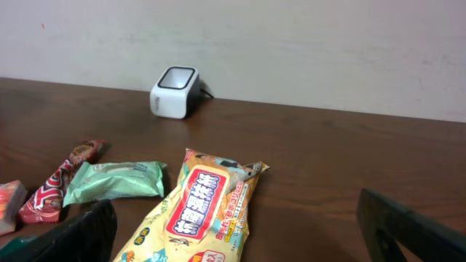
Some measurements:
(1) To slip past the red-brown snack packet at pixel column 41, row 208 without contact, should the gripper travel along the right or left part of the frame?
[A] right
[B] left
Solution: [A] right
(2) If the robot's rightward approach in the camera view was meant to end in line with the wipes packet at pixel column 104, row 181, which error did it make, stopped short or overshot?
[A] overshot
[B] stopped short
Solution: [A] overshot
(3) Rotating the image by a full turn, which half holds the wipes packet at pixel column 104, row 181, right or left?
[A] right
[B] left
Solution: [B] left
